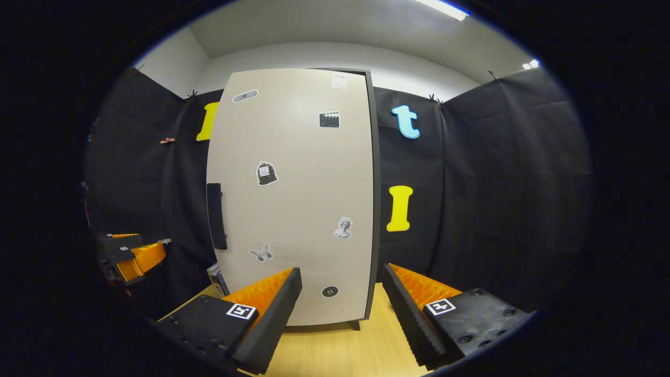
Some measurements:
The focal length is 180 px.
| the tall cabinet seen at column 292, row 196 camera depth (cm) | 35.0 |
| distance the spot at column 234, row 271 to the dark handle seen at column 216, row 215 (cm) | 15.8 |
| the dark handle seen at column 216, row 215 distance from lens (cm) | 30.1 |
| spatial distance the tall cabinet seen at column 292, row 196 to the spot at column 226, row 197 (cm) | 14.7 |
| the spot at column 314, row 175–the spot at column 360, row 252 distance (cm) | 22.8 |
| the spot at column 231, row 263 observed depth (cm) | 31.5 |
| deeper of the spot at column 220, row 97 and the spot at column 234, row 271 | spot at column 220, row 97 |
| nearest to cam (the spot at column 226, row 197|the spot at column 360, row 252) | spot at column 226, row 197 |
